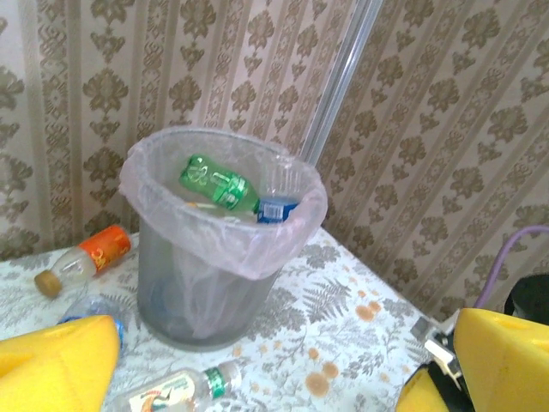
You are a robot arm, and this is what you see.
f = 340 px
**Which side of the image centre is crowded by the orange-label bottle at pixel (105, 246), right or left?**
left

**Which side of the green bottle at pixel (224, 186) needs a block so the orange-label bottle at pixel (105, 246) can't slide sideways into it, right or left, from the camera's view?**
left

